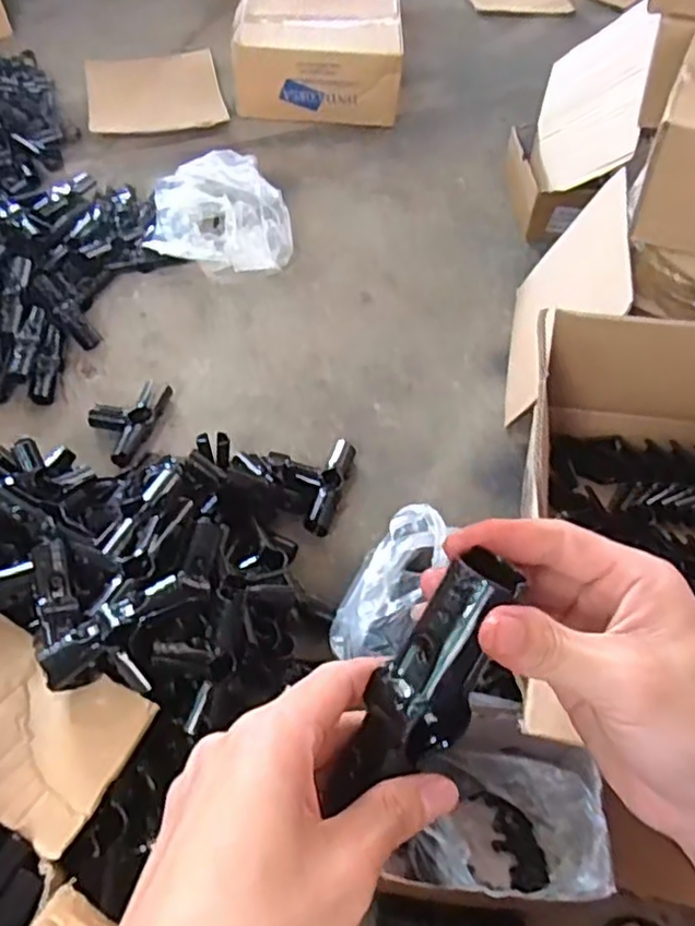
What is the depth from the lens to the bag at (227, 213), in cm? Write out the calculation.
Edges: (142, 244), (293, 244)
Actual size parallel to the image plane ≈ 24.9 cm
Apparent size = 293 − 142 = 151 px
Focal length ≈ 720 px
Distance from the camera = focal length × actual size ÷ apparent size = 720 × 24.9 ÷ 151 = 118.7 cm
